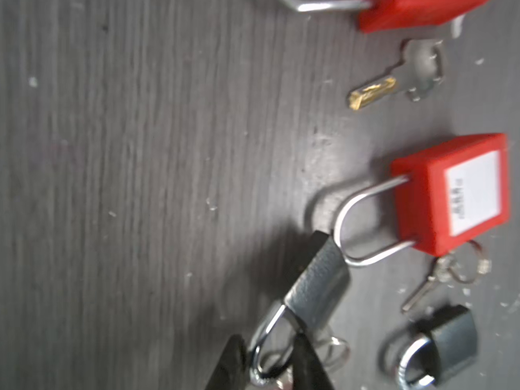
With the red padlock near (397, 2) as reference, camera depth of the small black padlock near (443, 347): farther.
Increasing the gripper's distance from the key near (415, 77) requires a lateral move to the left.
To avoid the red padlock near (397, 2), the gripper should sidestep left.
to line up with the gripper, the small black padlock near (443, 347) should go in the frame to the left.
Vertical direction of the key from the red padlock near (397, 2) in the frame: down
